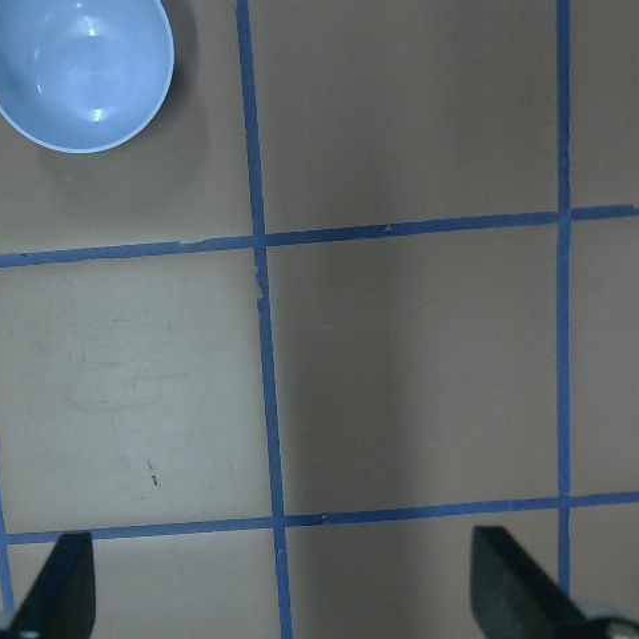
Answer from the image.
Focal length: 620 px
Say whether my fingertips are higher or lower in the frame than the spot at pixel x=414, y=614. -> higher
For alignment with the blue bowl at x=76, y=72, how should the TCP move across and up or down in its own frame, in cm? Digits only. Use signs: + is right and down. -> (-13.2, -21.1)
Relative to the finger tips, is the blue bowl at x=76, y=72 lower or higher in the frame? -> higher
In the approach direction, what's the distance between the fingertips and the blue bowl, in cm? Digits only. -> 33.6
